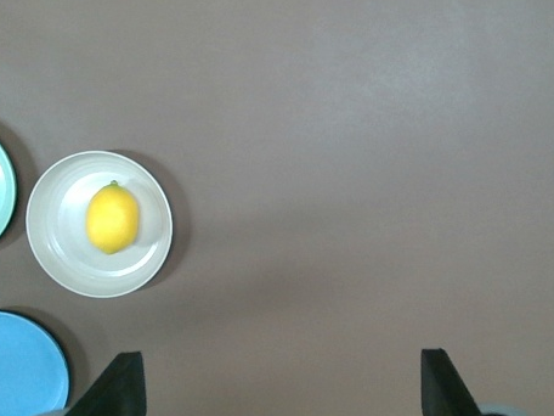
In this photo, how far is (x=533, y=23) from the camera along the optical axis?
0.562 m

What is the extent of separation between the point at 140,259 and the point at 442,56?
48.7 cm

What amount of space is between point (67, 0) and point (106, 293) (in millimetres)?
395

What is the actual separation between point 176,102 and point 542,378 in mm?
627

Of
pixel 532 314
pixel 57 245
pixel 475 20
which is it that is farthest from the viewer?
pixel 57 245

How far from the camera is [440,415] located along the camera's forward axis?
0.125m

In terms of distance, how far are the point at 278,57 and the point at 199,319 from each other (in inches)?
14.71

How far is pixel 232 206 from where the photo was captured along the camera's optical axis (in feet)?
2.117

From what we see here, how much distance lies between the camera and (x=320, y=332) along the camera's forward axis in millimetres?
658

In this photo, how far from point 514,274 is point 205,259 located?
1.378 ft

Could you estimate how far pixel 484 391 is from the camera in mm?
643

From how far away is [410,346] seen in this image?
0.645 meters

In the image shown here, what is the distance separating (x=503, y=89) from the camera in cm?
57.9

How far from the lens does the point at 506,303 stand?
2.036ft

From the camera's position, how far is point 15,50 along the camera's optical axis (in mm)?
648

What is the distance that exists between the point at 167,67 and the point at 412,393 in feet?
1.831

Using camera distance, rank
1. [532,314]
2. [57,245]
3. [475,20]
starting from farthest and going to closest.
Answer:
[57,245]
[532,314]
[475,20]

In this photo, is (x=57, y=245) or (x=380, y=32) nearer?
(x=380, y=32)

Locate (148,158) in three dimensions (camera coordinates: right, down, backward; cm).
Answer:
(-17.2, -6.7, -64.9)

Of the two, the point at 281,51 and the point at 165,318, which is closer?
the point at 281,51

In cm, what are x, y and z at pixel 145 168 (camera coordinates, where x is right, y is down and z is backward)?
(-17.8, -5.4, -65.2)

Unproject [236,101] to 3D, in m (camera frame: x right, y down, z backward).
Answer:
(-0.053, -0.141, -0.623)
